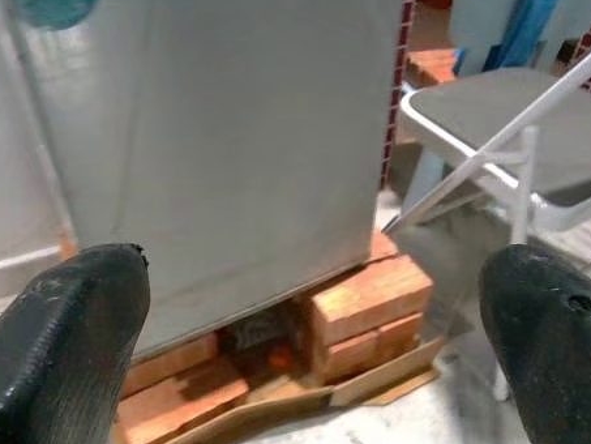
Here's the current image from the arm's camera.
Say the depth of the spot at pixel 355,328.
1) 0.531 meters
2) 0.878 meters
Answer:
2
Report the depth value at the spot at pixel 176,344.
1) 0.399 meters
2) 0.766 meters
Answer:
2
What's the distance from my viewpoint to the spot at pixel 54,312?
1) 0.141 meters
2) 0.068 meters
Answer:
2
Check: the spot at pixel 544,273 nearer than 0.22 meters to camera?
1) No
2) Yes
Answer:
2
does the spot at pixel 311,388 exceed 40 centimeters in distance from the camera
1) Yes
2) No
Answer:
1
